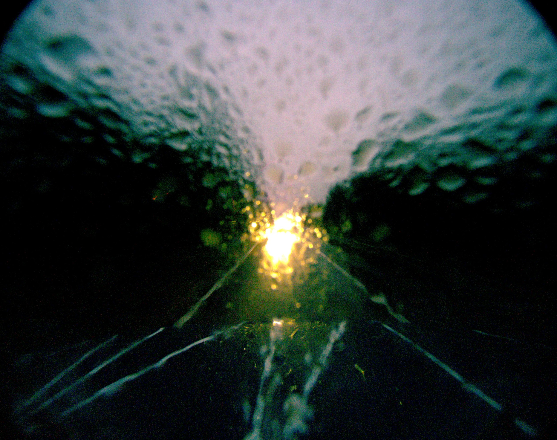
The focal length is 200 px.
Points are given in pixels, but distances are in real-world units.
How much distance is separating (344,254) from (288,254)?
2.55 meters

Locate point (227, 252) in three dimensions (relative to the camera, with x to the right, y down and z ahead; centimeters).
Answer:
(-300, 175, 1125)

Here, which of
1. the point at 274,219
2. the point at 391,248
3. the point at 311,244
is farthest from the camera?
the point at 274,219

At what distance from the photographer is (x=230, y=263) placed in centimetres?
796

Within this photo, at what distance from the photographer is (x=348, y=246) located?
11558mm

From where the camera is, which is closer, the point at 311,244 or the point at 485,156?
the point at 311,244

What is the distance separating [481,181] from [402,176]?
653 centimetres

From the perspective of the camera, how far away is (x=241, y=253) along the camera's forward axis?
404 inches

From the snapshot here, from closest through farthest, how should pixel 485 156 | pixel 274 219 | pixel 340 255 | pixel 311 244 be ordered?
pixel 340 255 → pixel 311 244 → pixel 485 156 → pixel 274 219

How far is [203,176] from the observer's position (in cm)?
1955

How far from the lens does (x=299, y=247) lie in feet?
37.3

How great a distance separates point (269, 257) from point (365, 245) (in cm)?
652

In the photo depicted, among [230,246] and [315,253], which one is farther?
[230,246]

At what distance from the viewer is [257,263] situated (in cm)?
758

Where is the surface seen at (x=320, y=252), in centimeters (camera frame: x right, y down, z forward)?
(196, 146, 929)

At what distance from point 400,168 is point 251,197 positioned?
1524 inches

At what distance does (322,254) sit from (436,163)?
1631 cm

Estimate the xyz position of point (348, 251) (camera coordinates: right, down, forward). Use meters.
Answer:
(3.49, 1.47, 9.97)

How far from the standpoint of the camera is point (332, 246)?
1174cm

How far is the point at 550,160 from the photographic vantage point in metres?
12.5

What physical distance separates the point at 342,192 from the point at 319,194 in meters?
42.3

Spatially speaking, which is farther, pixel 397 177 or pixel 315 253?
pixel 397 177

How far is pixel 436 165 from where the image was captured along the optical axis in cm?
2118
